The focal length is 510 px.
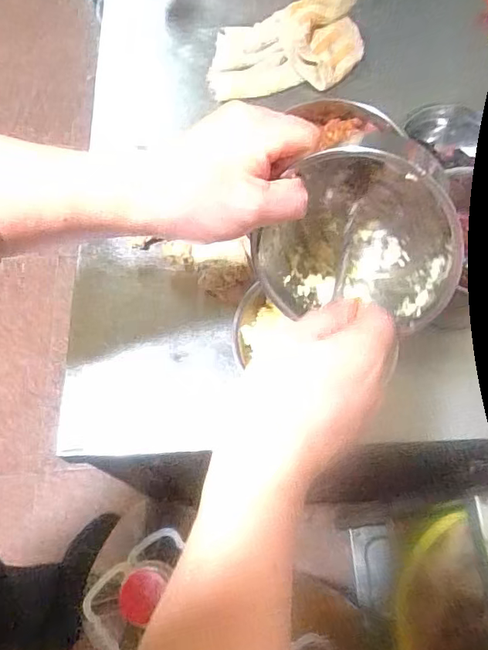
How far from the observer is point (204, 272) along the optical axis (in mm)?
540

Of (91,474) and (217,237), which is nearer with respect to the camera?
(217,237)

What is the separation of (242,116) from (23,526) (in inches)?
47.27

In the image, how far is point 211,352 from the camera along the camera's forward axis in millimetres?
509

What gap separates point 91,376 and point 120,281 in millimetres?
107

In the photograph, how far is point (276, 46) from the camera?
66.0cm

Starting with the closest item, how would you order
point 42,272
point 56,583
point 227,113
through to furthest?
point 227,113 < point 56,583 < point 42,272

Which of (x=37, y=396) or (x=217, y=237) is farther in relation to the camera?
(x=37, y=396)

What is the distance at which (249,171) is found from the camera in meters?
0.302

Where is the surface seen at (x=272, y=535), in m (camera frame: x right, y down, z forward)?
(0.014, 0.101, 0.245)

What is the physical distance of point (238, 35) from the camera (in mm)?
660

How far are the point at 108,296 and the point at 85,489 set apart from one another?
847 millimetres

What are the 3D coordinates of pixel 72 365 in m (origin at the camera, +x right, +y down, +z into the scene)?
(-0.170, 0.040, 0.508)

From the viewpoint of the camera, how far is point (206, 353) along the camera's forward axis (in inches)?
20.06

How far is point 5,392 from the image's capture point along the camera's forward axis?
1330 mm

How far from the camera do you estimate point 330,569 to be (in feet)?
3.897

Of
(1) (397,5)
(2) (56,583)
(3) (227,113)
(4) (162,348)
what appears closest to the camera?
(3) (227,113)

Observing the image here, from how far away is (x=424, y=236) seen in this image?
0.405m

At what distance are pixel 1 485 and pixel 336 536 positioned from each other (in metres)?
0.810

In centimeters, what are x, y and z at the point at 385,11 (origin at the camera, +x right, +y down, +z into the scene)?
(19.7, -43.6, 71.3)

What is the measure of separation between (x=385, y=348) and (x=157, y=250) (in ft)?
1.102

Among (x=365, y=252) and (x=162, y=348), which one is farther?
(x=162, y=348)

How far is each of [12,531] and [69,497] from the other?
5.80 inches
